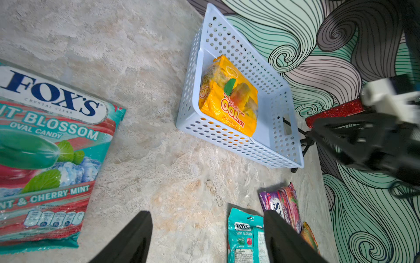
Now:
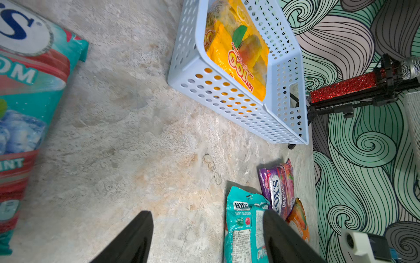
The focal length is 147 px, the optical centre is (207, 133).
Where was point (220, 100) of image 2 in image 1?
[216, 136]
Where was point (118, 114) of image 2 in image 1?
[142, 152]
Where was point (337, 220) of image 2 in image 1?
[360, 249]
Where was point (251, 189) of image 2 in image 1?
[252, 211]
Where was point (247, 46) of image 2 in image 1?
[237, 92]
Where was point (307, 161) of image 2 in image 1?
[315, 184]
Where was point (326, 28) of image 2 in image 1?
[311, 65]
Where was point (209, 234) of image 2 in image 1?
[213, 252]
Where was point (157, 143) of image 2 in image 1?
[168, 172]
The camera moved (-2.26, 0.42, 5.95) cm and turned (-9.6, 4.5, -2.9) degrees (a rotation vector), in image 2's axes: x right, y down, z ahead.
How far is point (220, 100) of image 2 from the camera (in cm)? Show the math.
Match in image 1: (216, 136)
Lens distortion: small
Without the rotation = (216, 136) rotated by (9.6, -4.5, 2.9) degrees = (205, 111)
Disparity in x = 205 − 220 = -15 px
Pixels from centre = 205 − 207 = -2 px
Depth = (focal length × move right − pixels from centre × move ahead) / disparity = (147 × (-2.26) − (-2) × 5.95) / (-15) = (-332.22 − (-11.9)) / (-15) = -320.32 / (-15) = 21.4 cm
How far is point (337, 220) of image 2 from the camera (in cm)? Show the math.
Match in image 1: (360, 249)
Lens distortion: small, but non-square pixels can throw off triangulation
Estimated depth ≈ 62.1 cm
